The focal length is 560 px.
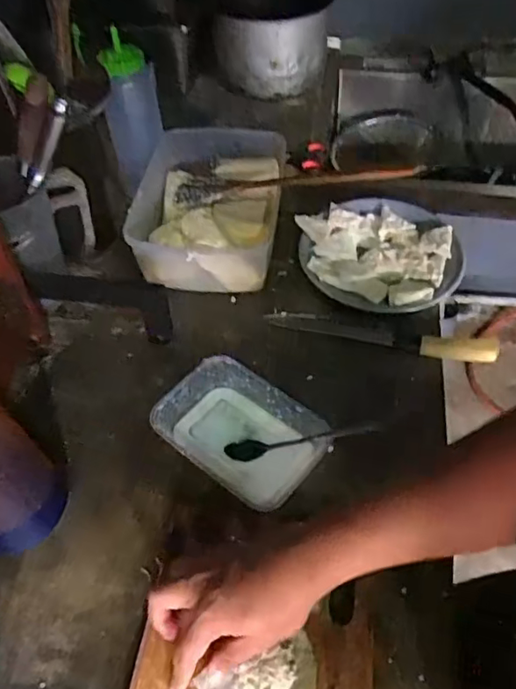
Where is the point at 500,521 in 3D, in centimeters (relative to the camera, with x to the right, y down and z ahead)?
(16.8, 12.2, 38.6)

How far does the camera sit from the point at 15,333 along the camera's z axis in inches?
24.88

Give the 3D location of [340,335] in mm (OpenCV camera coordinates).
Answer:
(102, -11, 700)

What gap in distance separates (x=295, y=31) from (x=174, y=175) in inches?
15.93

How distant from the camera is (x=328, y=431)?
57.9 cm

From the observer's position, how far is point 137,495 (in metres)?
0.577

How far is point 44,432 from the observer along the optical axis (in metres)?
0.609

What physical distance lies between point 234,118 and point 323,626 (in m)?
0.854

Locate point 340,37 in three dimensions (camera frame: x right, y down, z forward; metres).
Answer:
(0.172, -0.645, 1.172)

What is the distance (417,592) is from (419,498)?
0.155m

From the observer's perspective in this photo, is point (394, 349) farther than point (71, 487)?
Yes

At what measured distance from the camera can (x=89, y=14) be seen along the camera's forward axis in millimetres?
713

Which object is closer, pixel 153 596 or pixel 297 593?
pixel 297 593

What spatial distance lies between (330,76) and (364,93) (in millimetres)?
113

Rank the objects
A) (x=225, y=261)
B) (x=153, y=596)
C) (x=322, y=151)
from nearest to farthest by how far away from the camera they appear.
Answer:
(x=153, y=596) < (x=225, y=261) < (x=322, y=151)

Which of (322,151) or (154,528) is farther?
(322,151)

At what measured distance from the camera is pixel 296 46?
40.39 inches

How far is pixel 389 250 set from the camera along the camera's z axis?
76.3 cm

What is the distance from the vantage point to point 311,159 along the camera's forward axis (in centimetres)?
92.9

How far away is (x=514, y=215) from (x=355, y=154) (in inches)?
17.00

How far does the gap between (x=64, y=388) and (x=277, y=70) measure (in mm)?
696

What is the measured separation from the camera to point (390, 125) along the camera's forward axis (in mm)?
1173

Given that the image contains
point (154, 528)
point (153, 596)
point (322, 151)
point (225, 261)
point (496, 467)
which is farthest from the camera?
point (322, 151)
